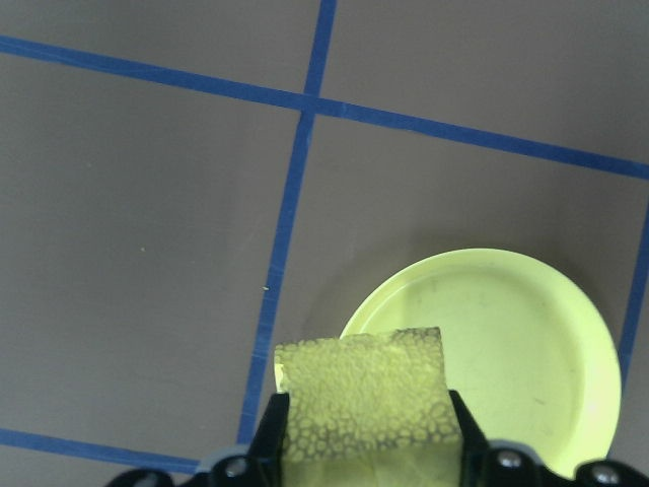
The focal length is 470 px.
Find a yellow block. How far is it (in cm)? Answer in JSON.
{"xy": [364, 400], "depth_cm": 14.3}
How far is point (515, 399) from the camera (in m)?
0.31
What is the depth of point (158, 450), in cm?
29.8
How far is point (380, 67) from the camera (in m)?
0.30
